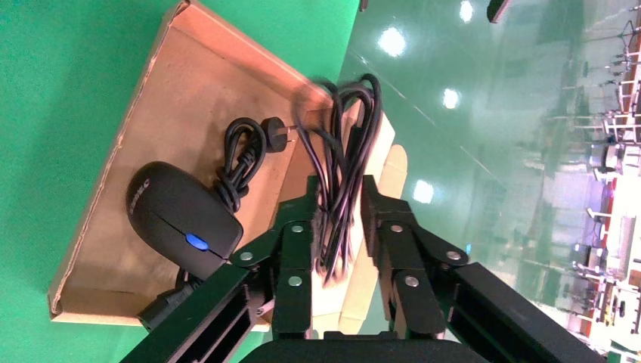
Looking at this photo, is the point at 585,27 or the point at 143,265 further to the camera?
the point at 585,27

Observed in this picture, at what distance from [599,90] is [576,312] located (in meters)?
2.647

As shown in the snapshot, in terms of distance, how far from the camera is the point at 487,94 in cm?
214.3

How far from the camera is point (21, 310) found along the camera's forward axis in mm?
215

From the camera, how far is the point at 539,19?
2684 mm

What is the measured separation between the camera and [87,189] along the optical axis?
9.22 inches

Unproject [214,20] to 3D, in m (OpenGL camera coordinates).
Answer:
(-0.081, 0.122, -0.244)

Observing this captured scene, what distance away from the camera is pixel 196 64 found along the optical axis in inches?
10.91

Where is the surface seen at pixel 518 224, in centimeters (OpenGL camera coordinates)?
(164.7, -33.5, -274.9)

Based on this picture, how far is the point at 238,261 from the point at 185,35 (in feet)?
0.788

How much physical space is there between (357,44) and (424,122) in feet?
1.903

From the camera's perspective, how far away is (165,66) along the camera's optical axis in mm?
261

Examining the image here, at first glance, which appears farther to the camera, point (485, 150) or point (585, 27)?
point (585, 27)

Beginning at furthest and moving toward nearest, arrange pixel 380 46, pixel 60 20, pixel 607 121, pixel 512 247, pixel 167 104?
pixel 607 121, pixel 512 247, pixel 380 46, pixel 167 104, pixel 60 20

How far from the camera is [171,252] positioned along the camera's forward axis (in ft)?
0.831

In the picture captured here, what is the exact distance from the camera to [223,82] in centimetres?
29.5

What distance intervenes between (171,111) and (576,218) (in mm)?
4670
